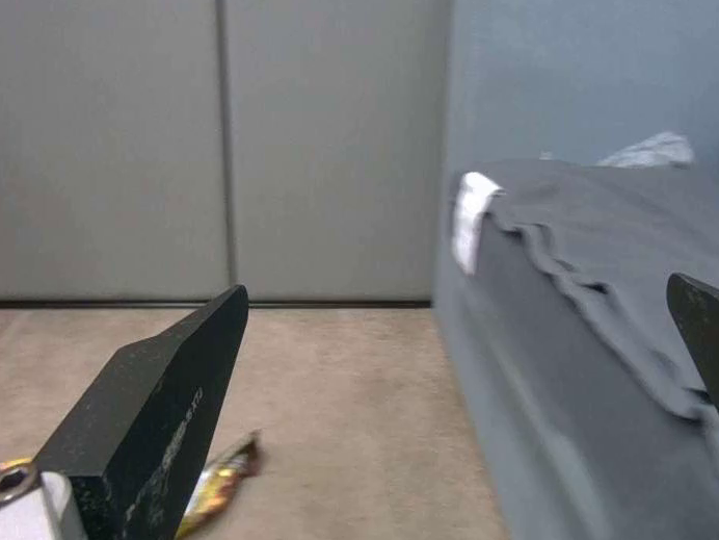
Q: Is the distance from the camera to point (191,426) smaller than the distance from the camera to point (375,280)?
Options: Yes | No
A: Yes
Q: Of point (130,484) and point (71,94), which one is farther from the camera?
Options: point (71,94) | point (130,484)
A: point (71,94)
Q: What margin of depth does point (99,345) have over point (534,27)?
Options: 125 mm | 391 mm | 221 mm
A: 221 mm
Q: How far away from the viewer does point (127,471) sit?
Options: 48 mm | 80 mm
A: 80 mm
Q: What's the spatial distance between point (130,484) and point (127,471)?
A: 2 mm
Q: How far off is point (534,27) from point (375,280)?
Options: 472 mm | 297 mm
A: 472 mm
